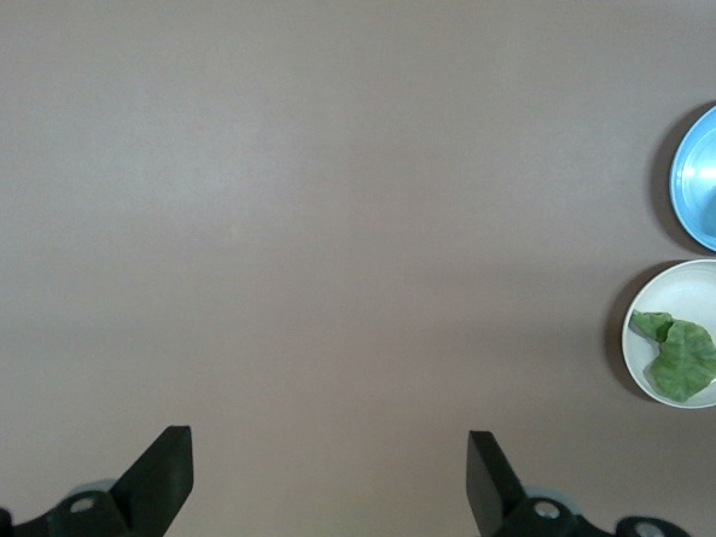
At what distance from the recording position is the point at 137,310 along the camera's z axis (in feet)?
2.033

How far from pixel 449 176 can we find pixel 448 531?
496 mm

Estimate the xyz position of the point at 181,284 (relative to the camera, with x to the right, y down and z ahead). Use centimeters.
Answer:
(-23.2, 2.1, 61.5)

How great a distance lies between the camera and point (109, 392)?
0.634 m

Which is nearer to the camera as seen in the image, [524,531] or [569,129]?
[524,531]

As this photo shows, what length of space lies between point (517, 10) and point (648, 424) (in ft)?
1.880

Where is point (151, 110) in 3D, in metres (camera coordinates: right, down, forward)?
(-0.259, -0.198, 0.587)

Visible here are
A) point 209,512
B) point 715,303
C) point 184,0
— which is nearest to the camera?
point 184,0

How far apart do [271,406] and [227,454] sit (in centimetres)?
9.5

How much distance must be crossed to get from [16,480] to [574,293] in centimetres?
81.3

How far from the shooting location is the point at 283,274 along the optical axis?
612 mm

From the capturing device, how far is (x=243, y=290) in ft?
2.018

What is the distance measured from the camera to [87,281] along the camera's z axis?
61.5 centimetres

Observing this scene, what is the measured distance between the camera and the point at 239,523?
25.84 inches

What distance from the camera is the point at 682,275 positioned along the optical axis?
23.53 inches

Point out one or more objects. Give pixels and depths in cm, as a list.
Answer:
- lettuce [682, 356]: 57.8 cm
- beige-pink plate [709, 286]: 60.4 cm
- blue plate [704, 162]: 58.4 cm

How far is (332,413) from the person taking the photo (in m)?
0.636

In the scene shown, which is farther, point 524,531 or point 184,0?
point 184,0
